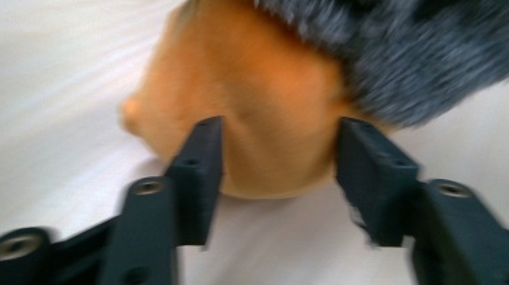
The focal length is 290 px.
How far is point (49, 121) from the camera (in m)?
0.178
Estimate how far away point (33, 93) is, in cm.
18.8
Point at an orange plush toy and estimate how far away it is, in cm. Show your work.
Position in the image: (294, 49)
Opposite edges: (144, 82), (493, 82)
Span in pixels = 493 - 144 = 349 px
Real span: about 12.5 cm
Distance = focal length * real span / span in pixels = 290 * 12.5 / 349 = 10.4 cm
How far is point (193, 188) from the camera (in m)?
0.071
